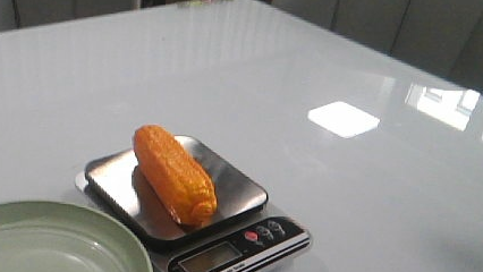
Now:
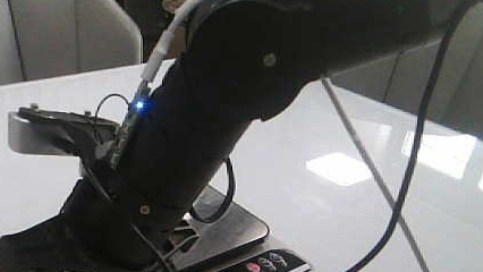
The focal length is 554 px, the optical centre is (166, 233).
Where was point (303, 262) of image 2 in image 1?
[301, 230]
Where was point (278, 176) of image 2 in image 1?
[279, 136]
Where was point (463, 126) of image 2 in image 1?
[470, 82]
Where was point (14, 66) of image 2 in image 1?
[7, 10]
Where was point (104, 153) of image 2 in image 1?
moved
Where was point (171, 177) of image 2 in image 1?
moved
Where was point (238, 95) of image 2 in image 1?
moved
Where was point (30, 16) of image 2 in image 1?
out of view
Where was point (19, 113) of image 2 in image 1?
moved
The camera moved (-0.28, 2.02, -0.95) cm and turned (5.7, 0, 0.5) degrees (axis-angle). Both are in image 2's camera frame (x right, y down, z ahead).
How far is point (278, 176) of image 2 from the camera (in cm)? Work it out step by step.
Same point in image 1: (279, 136)
Lens distortion: small
With the camera's turn undone = (279, 136) rotated by (-5.7, 0, -0.5) degrees = (277, 191)
Disparity in y = 191 - 176 = 15 px
Pixels from centre = 191 - 233 = -42 px
Depth = (focal length * move down - pixels from centre * move ahead) / disparity = (554 * 2.02 - (-42) * (-0.95)) / 15 = (1119.08 - 39.9) / 15 = 1079.18 / 15 = 71.9 cm
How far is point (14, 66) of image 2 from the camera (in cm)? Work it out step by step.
Same point in image 1: (7, 10)
Lens distortion: small
With the camera's turn undone = (7, 10) rotated by (-5.7, 0, -0.5) degrees = (11, 73)
Disparity in y = 73 - 66 = 7 px, too small to triangulate
Depth ≈ 122.7 cm
